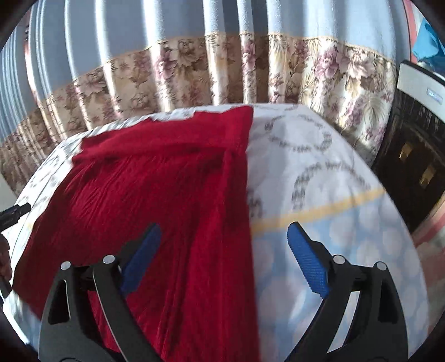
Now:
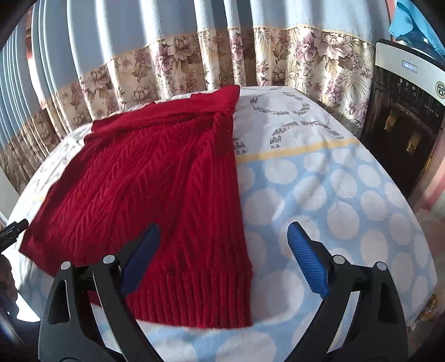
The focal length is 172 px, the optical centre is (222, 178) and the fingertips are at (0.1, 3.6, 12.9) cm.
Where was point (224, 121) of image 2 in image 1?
[236, 166]
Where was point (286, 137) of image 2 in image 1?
[309, 190]
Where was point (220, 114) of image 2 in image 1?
[231, 154]
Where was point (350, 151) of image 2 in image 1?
[376, 208]
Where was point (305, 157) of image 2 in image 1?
[331, 223]
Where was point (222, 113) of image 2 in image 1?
[233, 153]
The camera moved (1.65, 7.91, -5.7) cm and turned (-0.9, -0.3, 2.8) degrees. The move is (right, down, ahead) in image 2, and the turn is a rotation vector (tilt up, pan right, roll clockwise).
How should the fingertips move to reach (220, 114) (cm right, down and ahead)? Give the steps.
In image 1: (231, 154)
Lens distortion: too large to triangulate
Depth ≈ 29.9 cm
Right of the camera ≈ -0.5 cm
Down from the camera ≈ -11.7 cm
From the fingertips = (right, down, depth) − fingertips = (-0.5, -11.7, 29.9) − (0.1, 3.6, 12.9) = (-0.6, -15.3, 17.0) cm
Would the fingertips close on that exact spot? no
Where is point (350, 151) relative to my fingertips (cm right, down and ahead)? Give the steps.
In image 1: (376, 208)
Lens distortion: too large to triangulate
Depth ≈ 23.9 cm
Right of the camera ≈ 22.5 cm
Down from the camera ≈ -4.8 cm
From the fingertips = (right, down, depth) − fingertips = (22.5, -4.8, 23.9) − (0.1, 3.6, 12.9) = (22.4, -8.4, 11.0) cm
Would the fingertips close on that exact spot? no
